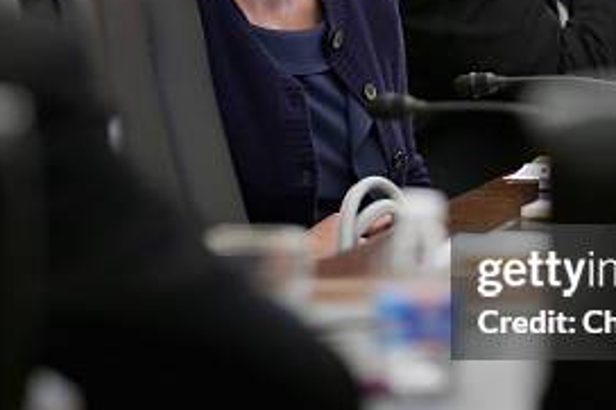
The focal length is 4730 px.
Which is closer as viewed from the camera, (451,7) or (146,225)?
(146,225)

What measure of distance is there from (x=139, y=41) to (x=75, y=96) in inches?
134

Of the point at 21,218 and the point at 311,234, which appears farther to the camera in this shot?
the point at 311,234

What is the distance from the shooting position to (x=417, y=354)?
371cm

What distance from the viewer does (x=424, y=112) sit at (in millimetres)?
5348

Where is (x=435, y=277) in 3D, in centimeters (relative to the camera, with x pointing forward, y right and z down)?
(435, 12, 7)

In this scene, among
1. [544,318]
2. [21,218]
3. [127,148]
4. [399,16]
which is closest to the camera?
[21,218]

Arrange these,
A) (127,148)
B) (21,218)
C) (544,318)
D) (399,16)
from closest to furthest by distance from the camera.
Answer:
(21,218)
(544,318)
(127,148)
(399,16)

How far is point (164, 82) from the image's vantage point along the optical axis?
259 inches

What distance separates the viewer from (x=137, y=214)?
10.3 feet

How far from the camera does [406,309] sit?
373 centimetres

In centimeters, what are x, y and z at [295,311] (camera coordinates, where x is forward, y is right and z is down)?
(332, -1, 7)

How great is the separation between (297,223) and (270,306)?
3.71m

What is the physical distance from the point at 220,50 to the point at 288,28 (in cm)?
31

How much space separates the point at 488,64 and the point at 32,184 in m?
5.61

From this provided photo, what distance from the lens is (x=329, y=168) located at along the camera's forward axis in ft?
23.2

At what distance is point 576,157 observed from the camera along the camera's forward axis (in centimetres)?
288

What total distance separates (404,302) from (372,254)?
130 centimetres

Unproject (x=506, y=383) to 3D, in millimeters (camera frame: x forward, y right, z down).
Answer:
(3657, 153, 138)

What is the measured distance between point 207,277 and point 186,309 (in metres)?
0.05

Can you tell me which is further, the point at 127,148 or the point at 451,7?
the point at 451,7

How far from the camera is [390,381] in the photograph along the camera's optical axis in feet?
11.7

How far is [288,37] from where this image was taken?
7116mm
